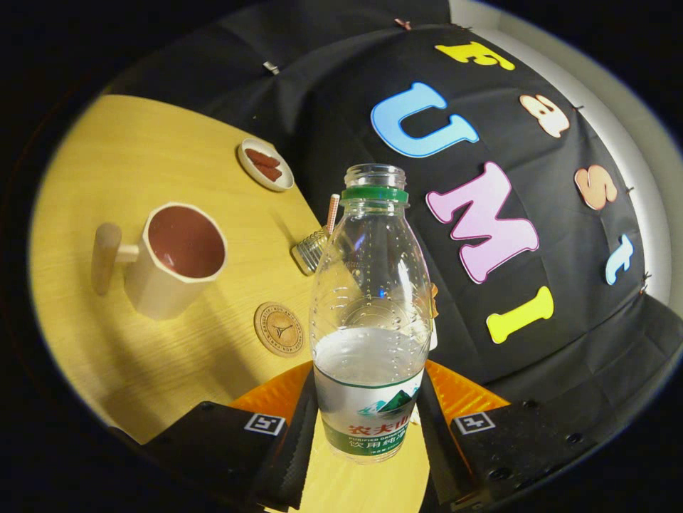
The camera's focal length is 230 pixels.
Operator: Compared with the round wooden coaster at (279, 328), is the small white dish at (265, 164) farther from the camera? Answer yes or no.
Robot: yes
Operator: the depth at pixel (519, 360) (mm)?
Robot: 614 mm
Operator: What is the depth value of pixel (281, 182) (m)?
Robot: 0.638 m
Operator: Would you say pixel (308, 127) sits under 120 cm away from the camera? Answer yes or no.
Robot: yes
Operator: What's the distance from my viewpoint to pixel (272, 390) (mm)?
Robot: 99 mm
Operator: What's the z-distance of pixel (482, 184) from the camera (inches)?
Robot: 22.9 in
